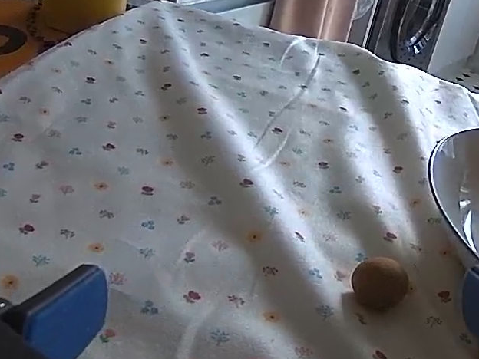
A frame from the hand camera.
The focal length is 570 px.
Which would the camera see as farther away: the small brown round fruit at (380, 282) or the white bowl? the white bowl
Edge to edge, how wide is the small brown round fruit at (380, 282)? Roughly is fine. 1 inch
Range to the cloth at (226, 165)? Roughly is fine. 13 inches
